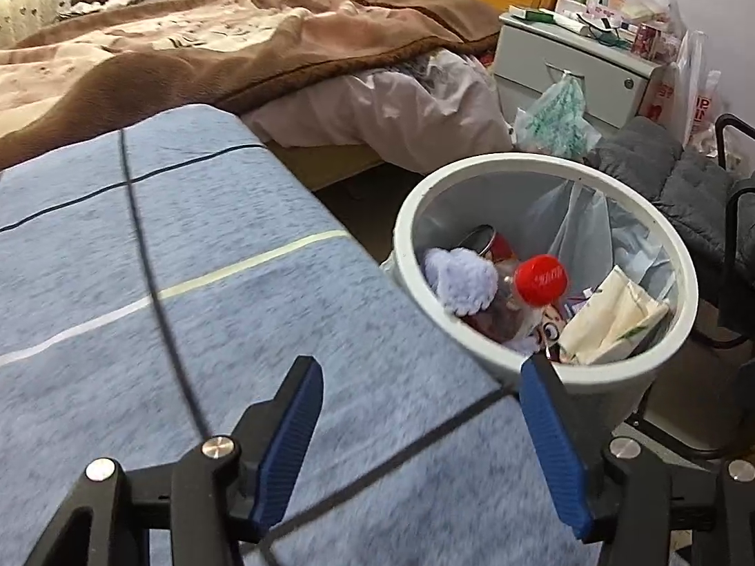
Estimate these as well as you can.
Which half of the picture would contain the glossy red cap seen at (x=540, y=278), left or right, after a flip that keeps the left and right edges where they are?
right

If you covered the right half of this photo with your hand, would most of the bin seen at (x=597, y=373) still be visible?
no

